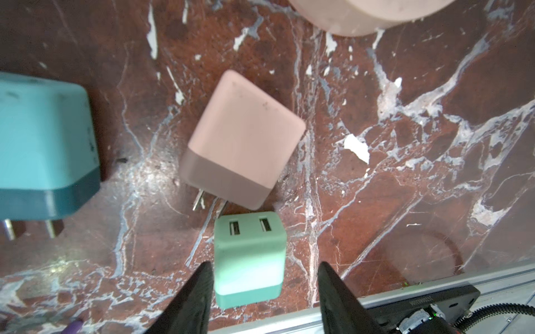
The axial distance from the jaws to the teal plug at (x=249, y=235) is thirteen millimetres.
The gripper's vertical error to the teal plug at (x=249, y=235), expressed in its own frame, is eleven millimetres up.
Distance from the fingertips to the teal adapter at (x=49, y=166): ninety-four millimetres.
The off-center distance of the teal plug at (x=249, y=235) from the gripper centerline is eight millimetres to the left.
